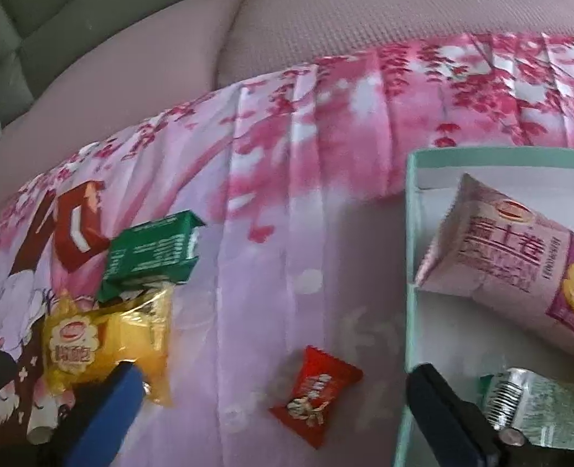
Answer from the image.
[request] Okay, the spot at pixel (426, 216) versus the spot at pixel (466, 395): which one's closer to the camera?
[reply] the spot at pixel (466, 395)
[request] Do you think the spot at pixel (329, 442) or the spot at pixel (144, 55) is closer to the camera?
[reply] the spot at pixel (329, 442)
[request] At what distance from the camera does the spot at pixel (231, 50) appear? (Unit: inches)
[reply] 16.1 in
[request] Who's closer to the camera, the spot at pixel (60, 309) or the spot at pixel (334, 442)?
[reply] the spot at pixel (334, 442)
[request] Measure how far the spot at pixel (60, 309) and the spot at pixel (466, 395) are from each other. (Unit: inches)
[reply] 8.9 in
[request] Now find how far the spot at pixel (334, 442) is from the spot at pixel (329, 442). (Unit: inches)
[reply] 0.1 in
